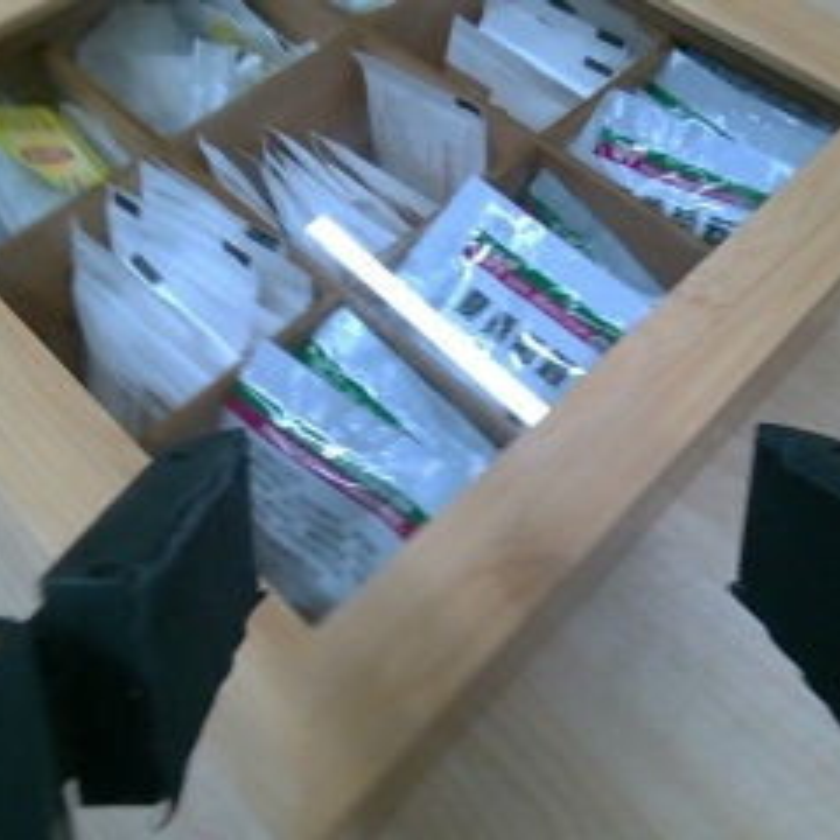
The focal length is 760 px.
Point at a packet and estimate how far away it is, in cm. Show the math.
Pixel: (526, 295)
Edge pixels: (477, 339), (561, 241)
Apparent span = √((561 - 477)² + (339 - 241)²) = 129 px
True span ≈ 2.9 cm
Distance = focal length × true span / apparent span = 760 × 2.9 / 129 = 17.1 cm
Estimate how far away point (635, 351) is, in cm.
15.4
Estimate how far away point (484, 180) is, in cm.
19.0
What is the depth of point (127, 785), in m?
0.069
